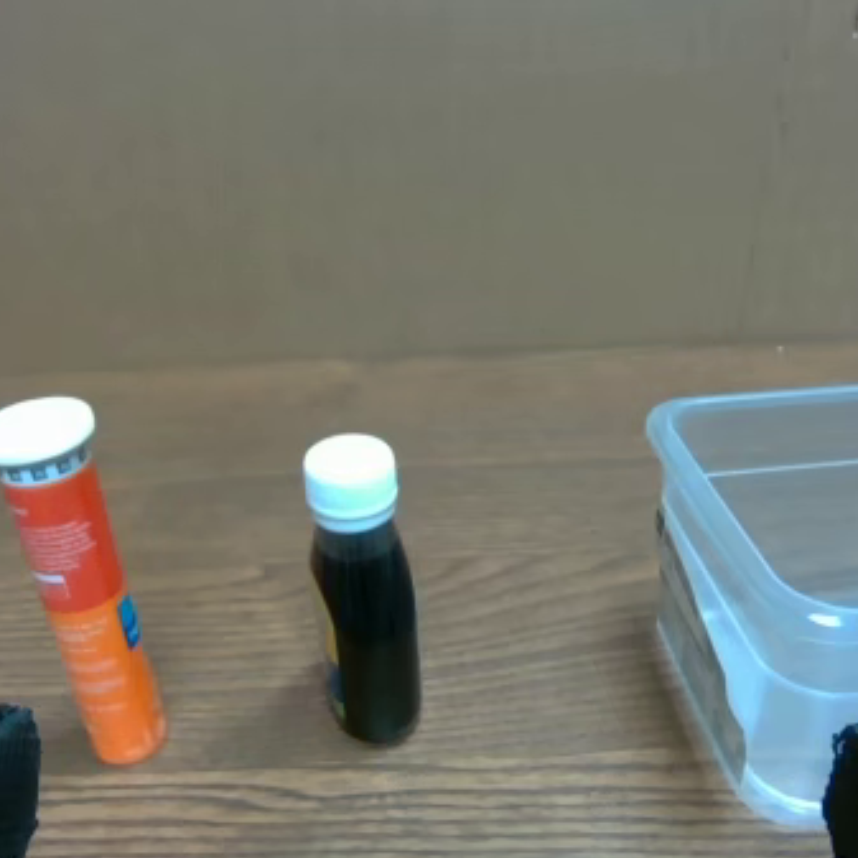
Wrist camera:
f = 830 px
[request] Would it be wrong to deny that the dark bottle at <357, 556> is to the left of the orange bottle at <29, 441>, from the camera's perspective?
[reply] no
[request] If I'm looking into the lens and want the orange bottle at <29, 441> moved next to the dark bottle at <357, 556>, do I move it to my right or left?
[reply] left
